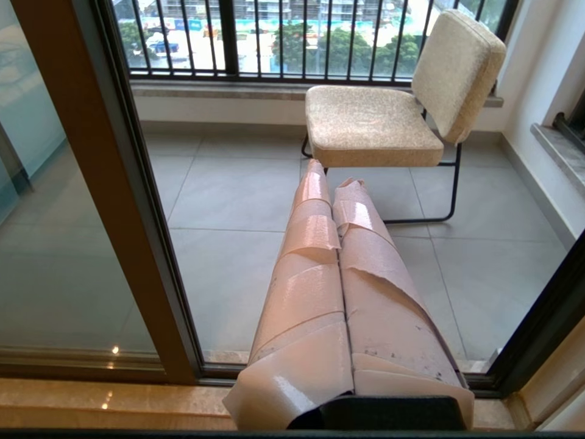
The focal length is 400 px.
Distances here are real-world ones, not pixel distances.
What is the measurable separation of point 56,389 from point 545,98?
2333 mm

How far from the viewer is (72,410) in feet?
3.566

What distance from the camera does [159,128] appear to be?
227.6 centimetres

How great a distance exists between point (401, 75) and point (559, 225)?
3.672 feet

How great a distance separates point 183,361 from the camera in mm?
1067

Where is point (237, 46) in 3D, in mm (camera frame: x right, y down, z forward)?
(-288, -916, 2105)

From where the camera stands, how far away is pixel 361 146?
1.519 meters

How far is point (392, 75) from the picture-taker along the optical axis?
222.2 cm

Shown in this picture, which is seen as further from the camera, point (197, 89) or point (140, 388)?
point (197, 89)

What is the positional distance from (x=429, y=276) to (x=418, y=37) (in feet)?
4.238

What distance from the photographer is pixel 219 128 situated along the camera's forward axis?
226.7 cm

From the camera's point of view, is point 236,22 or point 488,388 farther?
point 236,22

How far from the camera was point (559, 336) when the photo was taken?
3.041ft

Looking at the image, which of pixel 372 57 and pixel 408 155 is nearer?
pixel 408 155

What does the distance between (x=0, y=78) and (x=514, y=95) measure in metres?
2.296

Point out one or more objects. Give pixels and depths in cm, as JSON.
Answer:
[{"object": "chair", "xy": [393, 103], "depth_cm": 186.0}]

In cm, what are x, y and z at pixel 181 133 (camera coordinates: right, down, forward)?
(-63.4, -49.4, 228.4)

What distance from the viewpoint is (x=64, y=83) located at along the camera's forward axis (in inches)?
22.52
